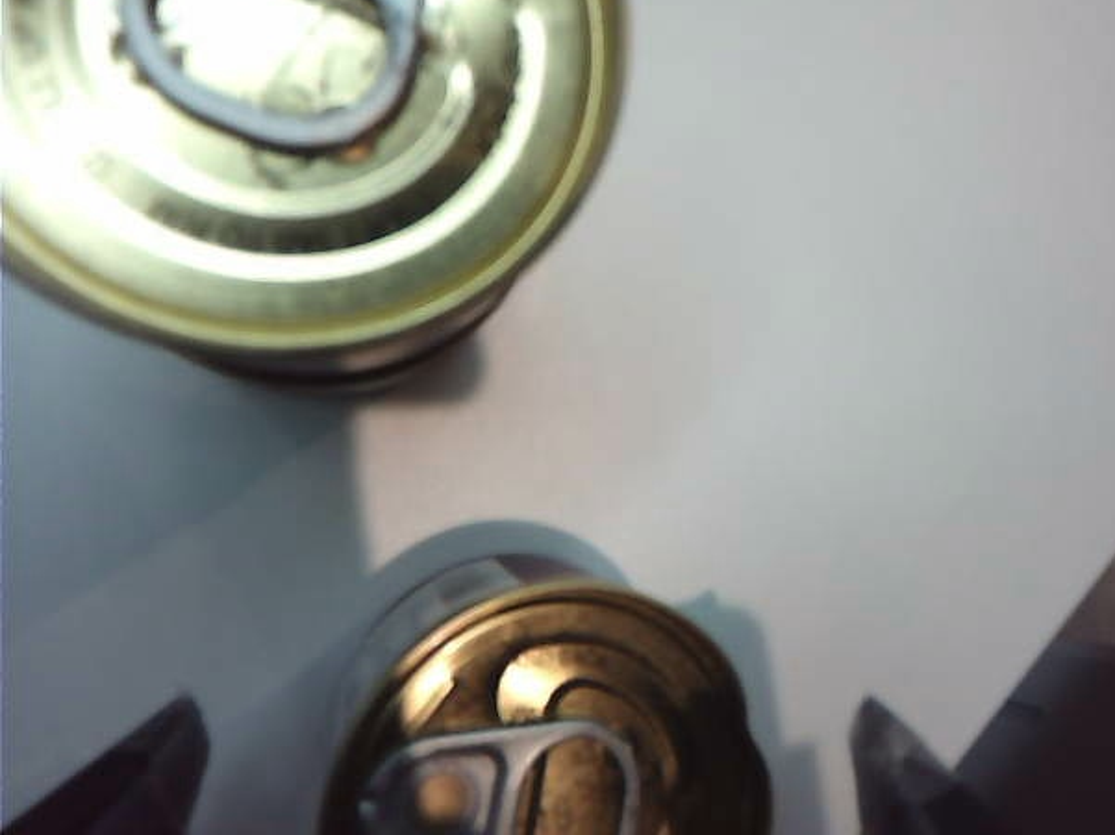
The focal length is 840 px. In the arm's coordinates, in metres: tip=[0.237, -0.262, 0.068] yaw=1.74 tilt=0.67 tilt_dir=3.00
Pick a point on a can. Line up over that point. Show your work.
Can: pixel (289, 160)
Where the gripper would land: (525, 728)
Gap right in the picture ≈ -0.025 m
Gap up in the picture ≈ 0.051 m
Picture right, in the arm's axes = (cos(yaw), sin(yaw)) = (cos(1.74), sin(1.74)) = (-0.168, 0.986)
Picture up, in the arm's axes = (-sin(yaw), cos(yaw)) = (-0.986, -0.168)
Move = gap right × picture right + gap up × picture up = -0.025 × (-0.168, 0.986) + 0.051 × (-0.986, -0.168) = (-0.046, -0.033) m
Goal = tip + move = (0.237, -0.262) + (-0.046, -0.033) = (0.191, -0.295) m
Distance to move = √((-0.046)² + (-0.033)²) = 0.057 m
Lined up to begin with (within 0.02 m)? 0.057 ≥ 0.02, so no
